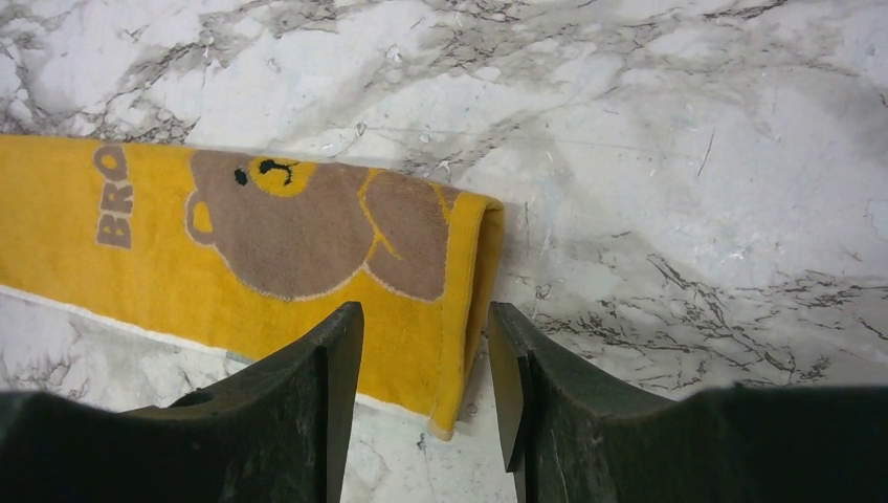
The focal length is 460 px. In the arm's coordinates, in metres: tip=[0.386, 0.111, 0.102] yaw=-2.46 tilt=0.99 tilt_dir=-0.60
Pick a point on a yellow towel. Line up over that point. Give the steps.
Yellow towel: pixel (207, 245)
Going straight down, the gripper lands at: (498, 298)
Gap right in the picture ≈ -0.190 m
Gap up in the picture ≈ 0.032 m
Picture right, in the arm's axes = (cos(yaw), sin(yaw)) = (cos(-2.46), sin(-2.46)) = (-0.777, -0.630)
Picture up, in the arm's axes = (-sin(yaw), cos(yaw)) = (0.630, -0.777)
Move = gap right * picture right + gap up * picture up = -0.190 * (-0.777, -0.630) + 0.032 * (0.630, -0.777) = (0.168, 0.095) m
Goal = tip + move = (0.386, 0.111) + (0.168, 0.095) = (0.554, 0.206) m
Length of the move = sqrt(0.168^2 + 0.095^2) = 0.193 m
Lined up already (within 0.02 m)? 0.193 >= 0.02, so no
